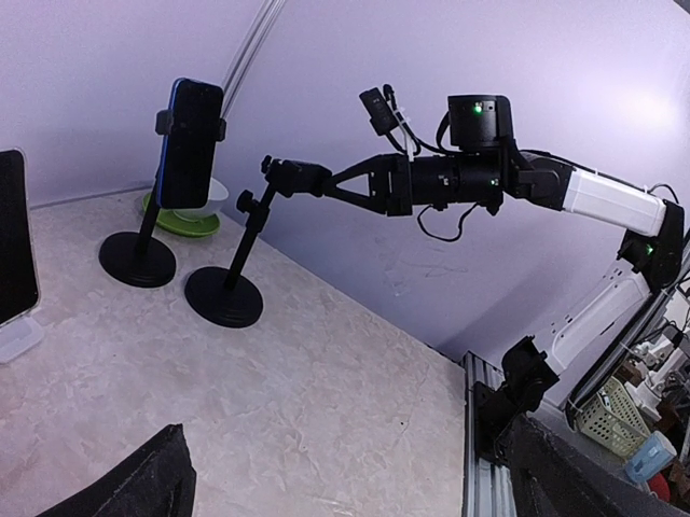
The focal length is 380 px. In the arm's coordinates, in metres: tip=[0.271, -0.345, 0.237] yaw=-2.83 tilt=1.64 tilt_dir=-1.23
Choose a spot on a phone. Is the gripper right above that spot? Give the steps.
Phone: pixel (195, 105)
Spot straight below the gripper: below the picture
Offset right in the picture ≈ -0.192 m
Offset up in the picture ≈ 0.342 m
Picture right, in the arm's axes = (cos(yaw), sin(yaw)) = (cos(-2.83), sin(-2.83)) = (-0.952, -0.307)
Picture up, in the arm's axes = (-sin(yaw), cos(yaw)) = (0.307, -0.952)
Move = offset right × picture right + offset up × picture up = -0.192 × (-0.952, -0.307) + 0.342 × (0.307, -0.952) = (0.288, -0.267) m
Goal = tip + move = (0.271, -0.345) + (0.288, -0.267) = (0.559, -0.612) m
Distance to move = √(0.288² + (-0.267)²) = 0.393 m
Lined up (within 0.02 m)? 0.393 ≥ 0.02, so no
